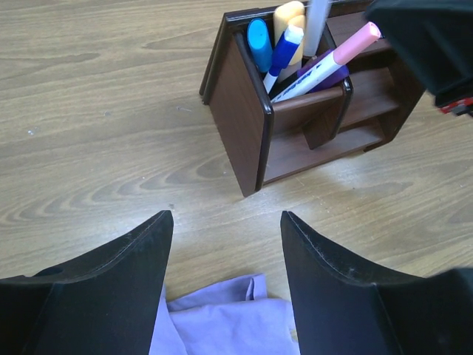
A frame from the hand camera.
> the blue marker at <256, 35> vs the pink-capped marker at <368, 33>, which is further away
the blue marker
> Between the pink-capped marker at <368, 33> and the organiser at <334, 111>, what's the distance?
8.2 centimetres
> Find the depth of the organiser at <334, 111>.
25.9 centimetres
